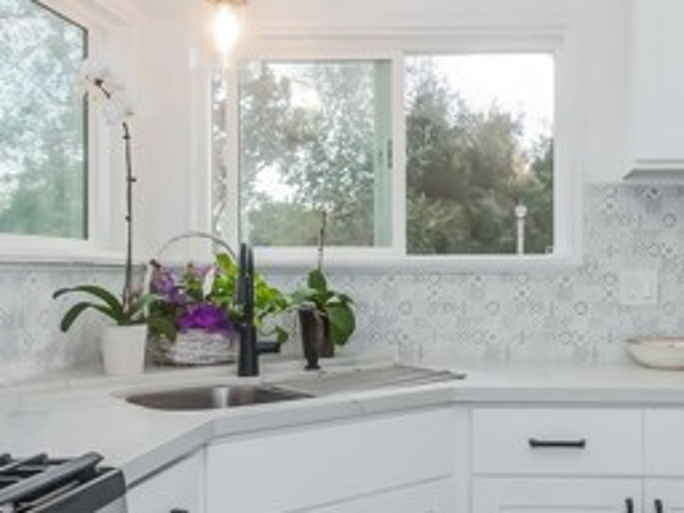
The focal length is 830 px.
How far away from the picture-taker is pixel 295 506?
1.88m

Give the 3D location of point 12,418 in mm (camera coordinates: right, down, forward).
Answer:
(-655, 335, 1834)

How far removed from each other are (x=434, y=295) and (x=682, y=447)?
1005mm

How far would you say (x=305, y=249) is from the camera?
115 inches

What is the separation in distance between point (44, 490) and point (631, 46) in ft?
6.38

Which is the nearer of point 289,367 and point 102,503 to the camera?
point 102,503

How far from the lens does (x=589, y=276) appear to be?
8.74 feet

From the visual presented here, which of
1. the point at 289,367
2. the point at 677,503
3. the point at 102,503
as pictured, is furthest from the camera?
the point at 289,367

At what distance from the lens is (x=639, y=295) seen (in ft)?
8.56

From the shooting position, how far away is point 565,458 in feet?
6.91

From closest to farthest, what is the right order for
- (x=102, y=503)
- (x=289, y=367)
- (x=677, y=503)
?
(x=102, y=503) → (x=677, y=503) → (x=289, y=367)

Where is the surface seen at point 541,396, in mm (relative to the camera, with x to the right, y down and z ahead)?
(525, 368, 2112)

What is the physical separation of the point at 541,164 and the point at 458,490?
47.2 inches

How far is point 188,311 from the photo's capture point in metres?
2.57

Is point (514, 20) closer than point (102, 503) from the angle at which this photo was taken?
No

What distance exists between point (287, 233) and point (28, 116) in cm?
86

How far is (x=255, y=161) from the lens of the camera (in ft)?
9.83

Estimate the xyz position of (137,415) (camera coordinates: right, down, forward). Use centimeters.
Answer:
(-42, 34, 185)

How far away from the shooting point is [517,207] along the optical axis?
281 cm

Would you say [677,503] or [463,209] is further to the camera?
[463,209]

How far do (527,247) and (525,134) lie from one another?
1.27 ft

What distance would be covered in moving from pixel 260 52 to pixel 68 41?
60 centimetres

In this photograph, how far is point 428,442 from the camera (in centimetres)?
211
